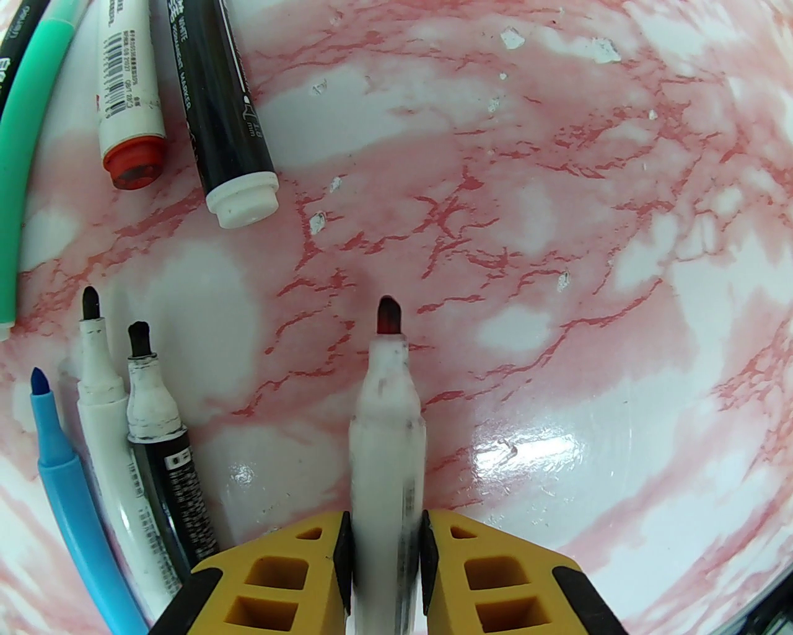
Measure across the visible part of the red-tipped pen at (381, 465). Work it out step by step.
Real size ≈ 1.5 cm
Endpoints: (349, 465), (425, 465)
Apparent size = 425 − 349 = 76 px
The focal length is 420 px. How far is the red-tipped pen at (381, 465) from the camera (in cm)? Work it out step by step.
Distance from the camera = focal length × real size ÷ apparent size = 420 × 1.5 ÷ 76 = 8.3 cm
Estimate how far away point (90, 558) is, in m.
0.083
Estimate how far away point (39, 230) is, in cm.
8.3
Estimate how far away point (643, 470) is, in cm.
10.1
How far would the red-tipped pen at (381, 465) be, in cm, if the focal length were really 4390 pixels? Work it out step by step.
Distance from the camera = focal length × real size ÷ apparent size = 4390 × 1.5 ÷ 76 = 86.6 cm
